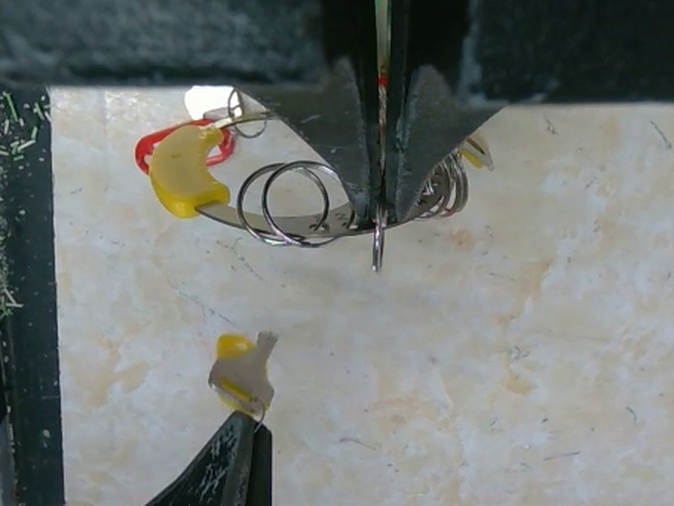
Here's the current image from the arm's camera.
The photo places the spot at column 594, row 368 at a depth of 0.35 meters.
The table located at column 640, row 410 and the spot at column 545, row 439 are 0.06 meters apart.
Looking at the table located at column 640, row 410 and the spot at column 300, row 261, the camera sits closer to the spot at column 300, row 261.
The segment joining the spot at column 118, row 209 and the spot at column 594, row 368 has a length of 0.29 meters.
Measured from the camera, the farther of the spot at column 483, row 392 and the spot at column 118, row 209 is the spot at column 483, row 392.
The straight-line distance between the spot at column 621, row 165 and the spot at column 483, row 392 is 0.16 meters.
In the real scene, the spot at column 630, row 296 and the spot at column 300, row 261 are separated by 0.19 meters, point to point.
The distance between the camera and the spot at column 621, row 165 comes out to 0.28 meters.
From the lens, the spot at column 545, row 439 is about 0.38 meters away.
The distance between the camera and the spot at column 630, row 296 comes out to 0.32 meters.
